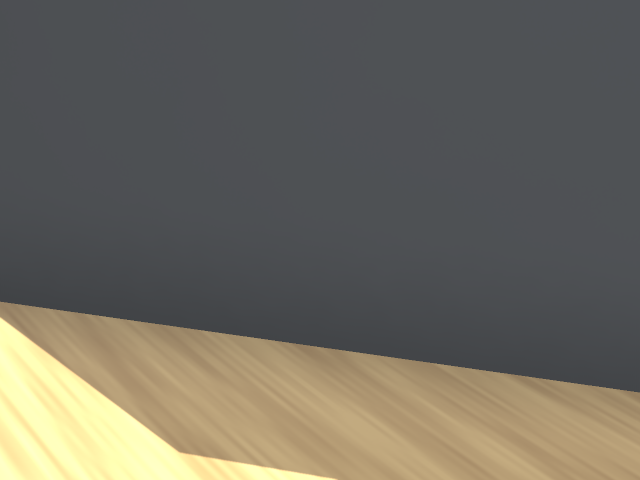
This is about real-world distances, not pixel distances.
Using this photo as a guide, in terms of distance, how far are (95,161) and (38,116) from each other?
22 mm

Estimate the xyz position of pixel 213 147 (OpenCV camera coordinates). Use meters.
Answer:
(-0.031, -0.027, 0.365)

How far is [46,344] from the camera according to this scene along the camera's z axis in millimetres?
370

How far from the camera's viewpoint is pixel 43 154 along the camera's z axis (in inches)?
15.05

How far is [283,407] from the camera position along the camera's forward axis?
1.094ft

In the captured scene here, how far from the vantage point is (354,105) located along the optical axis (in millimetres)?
349

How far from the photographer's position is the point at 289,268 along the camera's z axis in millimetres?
369

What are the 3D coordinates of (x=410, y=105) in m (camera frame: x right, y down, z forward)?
(0.025, -0.037, 0.344)

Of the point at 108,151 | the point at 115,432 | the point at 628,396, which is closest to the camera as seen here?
the point at 115,432

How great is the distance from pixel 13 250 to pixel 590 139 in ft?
0.598

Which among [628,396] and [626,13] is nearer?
[626,13]

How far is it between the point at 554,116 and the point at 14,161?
165 mm

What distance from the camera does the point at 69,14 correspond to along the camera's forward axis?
366 millimetres

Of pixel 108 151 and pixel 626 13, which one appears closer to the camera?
pixel 626 13

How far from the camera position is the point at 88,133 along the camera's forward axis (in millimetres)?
376

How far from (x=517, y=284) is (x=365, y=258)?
0.145 feet

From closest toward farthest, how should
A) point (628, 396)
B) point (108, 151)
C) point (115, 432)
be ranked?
1. point (115, 432)
2. point (628, 396)
3. point (108, 151)

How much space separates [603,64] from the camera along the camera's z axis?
1.069 feet

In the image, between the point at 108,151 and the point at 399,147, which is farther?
the point at 108,151

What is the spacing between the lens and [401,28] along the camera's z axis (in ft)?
1.111

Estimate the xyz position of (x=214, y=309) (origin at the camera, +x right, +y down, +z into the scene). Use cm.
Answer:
(-3.2, 2.1, 38.0)

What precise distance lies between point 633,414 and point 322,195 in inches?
4.14

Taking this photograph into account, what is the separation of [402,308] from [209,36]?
3.76 inches
